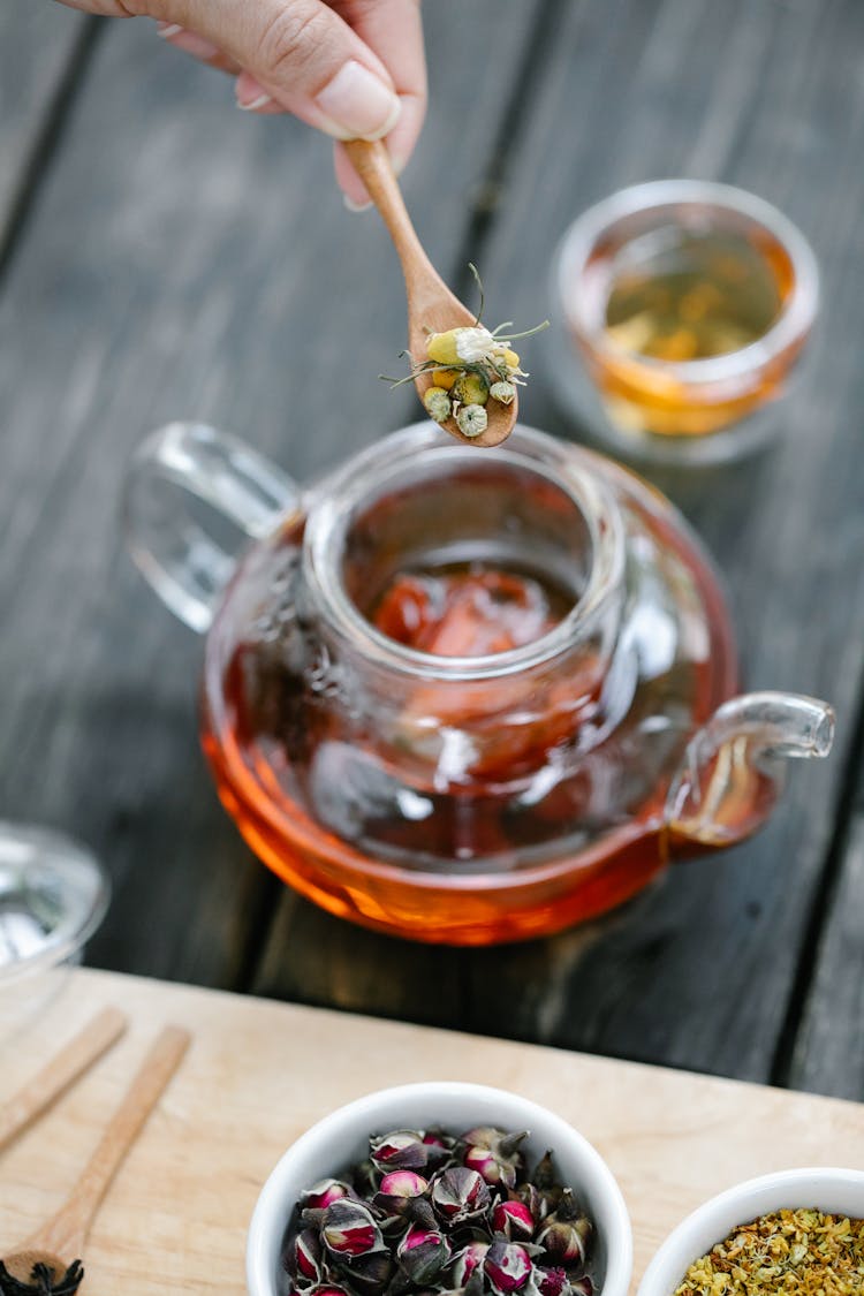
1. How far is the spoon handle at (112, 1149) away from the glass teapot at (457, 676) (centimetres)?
14.0 cm
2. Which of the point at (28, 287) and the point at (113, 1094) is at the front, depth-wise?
the point at (113, 1094)
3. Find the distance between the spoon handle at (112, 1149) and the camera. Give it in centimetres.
60.0 cm
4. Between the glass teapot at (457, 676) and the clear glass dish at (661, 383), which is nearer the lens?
the glass teapot
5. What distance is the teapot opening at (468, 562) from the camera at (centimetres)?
63.1 cm
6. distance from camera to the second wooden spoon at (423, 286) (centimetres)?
56.0 cm
